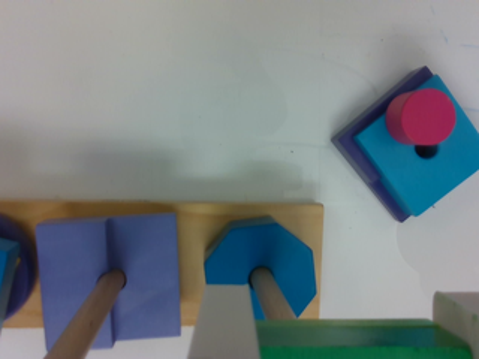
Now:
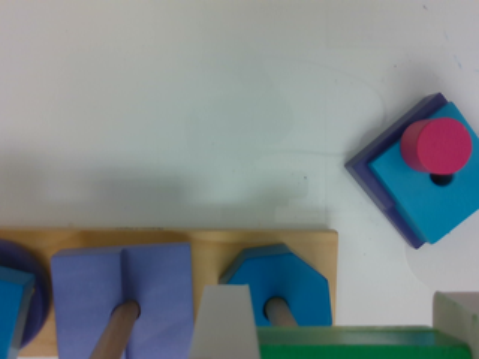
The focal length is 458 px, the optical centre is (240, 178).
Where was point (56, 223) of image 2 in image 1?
[41, 195]
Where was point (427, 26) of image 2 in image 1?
[414, 0]
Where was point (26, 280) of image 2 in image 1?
[10, 247]
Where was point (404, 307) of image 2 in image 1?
[389, 280]
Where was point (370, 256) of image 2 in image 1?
[355, 229]
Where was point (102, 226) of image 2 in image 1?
[88, 199]
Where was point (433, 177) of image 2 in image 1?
[418, 149]
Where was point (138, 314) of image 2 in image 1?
[124, 284]
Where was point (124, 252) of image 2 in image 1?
[110, 221]
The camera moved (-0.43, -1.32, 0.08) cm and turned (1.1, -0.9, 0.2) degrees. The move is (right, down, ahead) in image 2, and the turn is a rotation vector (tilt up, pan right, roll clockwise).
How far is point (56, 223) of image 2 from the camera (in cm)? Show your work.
In image 1: (41, 195)
Lens distortion: small
Without the rotation = (41, 195) rotated by (-1.1, 0.9, -0.2) degrees = (49, 204)
Disparity in y = 204 - 223 = -19 px
Pixels from centre = 204 - 178 = 26 px
Depth = (focal length * move down - pixels from centre * move ahead) / disparity = (458 * (-1.32) - 26 * 0.08) / (-19) = (-604.56 - 2.08) / (-19) = -606.64 / (-19) = 31.9 cm
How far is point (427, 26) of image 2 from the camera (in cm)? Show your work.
In image 1: (414, 0)
Lens distortion: small
Without the rotation = (414, 0) rotated by (-1.1, 0.9, -0.2) degrees = (420, 8)
Disparity in y = 8 - 26 = -18 px
Pixels from centre = 8 - 178 = -170 px
Depth = (focal length * move down - pixels from centre * move ahead) / disparity = (458 * (-1.32) - (-170) * 0.08) / (-18) = (-604.56 - (-13.6)) / (-18) = -590.96 / (-18) = 32.8 cm
